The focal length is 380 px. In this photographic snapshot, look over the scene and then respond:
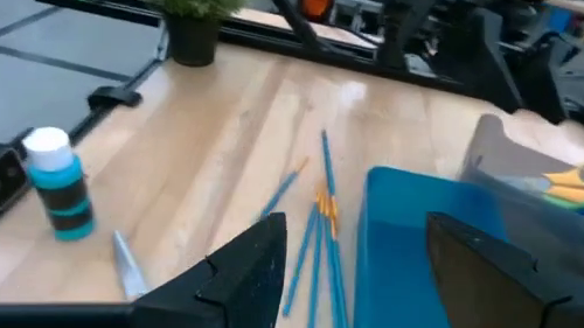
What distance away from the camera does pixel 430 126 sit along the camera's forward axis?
1.846ft

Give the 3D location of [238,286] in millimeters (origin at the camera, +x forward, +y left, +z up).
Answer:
(65, 9, -21)

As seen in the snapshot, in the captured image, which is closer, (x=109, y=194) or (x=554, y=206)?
(x=554, y=206)

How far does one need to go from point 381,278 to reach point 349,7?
6.794 ft

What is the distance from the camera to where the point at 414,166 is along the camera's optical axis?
48.6 cm

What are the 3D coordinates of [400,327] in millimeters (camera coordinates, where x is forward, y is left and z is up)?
(316, -92, -139)

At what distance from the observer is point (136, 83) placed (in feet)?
1.78

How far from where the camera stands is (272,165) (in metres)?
0.45

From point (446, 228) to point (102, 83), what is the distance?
2.20 metres

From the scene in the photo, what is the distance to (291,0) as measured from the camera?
2.027ft

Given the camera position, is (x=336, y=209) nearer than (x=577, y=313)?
No

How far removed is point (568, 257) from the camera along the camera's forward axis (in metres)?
0.36

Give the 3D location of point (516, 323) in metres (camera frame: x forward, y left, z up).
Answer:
(0.062, -0.039, -0.028)

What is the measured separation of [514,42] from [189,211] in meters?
0.34

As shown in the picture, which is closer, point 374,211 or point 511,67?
point 511,67

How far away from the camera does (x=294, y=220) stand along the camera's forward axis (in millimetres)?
392

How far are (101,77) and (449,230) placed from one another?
2.24m

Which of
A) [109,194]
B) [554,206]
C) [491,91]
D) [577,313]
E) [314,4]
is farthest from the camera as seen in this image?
[314,4]

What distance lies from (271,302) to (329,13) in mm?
2394

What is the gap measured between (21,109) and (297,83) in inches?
66.07

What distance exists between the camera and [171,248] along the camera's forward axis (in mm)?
349

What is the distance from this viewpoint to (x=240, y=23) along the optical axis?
2.308ft

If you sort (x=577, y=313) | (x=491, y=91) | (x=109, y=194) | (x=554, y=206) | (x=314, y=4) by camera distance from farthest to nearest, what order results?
1. (x=314, y=4)
2. (x=109, y=194)
3. (x=554, y=206)
4. (x=491, y=91)
5. (x=577, y=313)
